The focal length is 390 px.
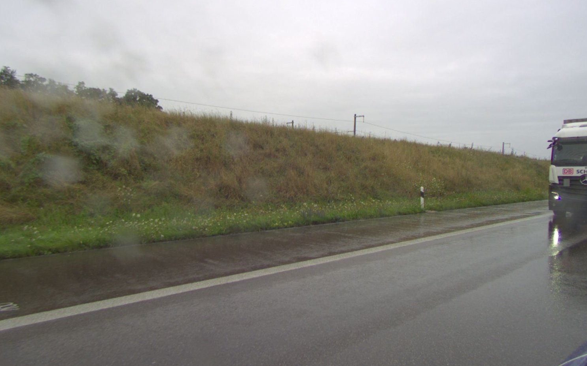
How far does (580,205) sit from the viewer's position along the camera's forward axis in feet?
53.2

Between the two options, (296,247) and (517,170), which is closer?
(296,247)

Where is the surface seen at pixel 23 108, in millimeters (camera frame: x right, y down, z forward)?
(-9527, -2526, 12983)

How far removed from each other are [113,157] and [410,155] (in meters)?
22.5

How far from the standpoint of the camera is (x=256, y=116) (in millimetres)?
21901

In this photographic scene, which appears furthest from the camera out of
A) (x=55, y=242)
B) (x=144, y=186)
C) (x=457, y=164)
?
(x=457, y=164)

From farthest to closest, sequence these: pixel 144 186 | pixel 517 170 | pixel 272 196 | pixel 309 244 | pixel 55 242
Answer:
1. pixel 517 170
2. pixel 309 244
3. pixel 272 196
4. pixel 144 186
5. pixel 55 242

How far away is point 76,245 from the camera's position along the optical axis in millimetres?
7638

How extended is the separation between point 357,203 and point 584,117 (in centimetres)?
1068

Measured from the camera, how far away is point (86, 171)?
12.0 meters

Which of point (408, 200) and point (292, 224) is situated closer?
point (292, 224)

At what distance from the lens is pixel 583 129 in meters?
16.4

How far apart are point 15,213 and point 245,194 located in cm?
771

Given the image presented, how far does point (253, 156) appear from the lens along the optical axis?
60.5 ft

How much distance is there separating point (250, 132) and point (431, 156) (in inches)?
713

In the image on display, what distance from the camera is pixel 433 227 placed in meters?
11.7

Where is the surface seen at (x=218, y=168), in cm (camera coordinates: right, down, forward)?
(-311, -57, 1601)

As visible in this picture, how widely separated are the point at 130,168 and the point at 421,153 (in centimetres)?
2461

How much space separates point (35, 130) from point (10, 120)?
82cm

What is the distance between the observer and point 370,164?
24114 mm

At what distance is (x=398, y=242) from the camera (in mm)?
9107

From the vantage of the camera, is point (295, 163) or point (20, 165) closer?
point (20, 165)

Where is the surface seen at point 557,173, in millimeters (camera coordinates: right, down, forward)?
(10403, -378, 16719)
